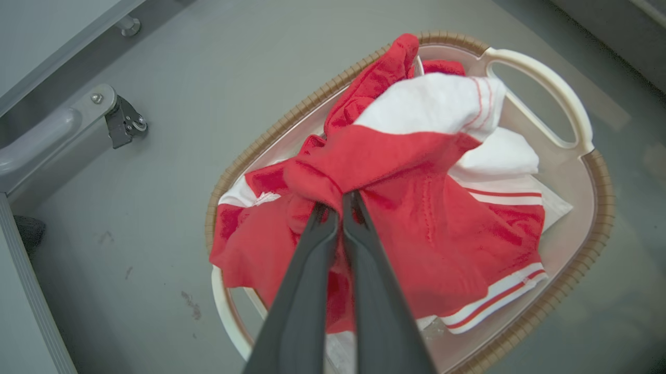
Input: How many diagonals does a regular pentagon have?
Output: Five
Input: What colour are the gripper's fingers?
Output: Dark grey or black
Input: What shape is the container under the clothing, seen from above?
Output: Oval
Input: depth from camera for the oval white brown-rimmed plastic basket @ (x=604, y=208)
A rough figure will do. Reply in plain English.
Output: 181 mm, roughly.
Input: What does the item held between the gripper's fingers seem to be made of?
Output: Fabric
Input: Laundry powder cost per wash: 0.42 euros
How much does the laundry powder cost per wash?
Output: The laundry powder costs 0.42 euros per wash.
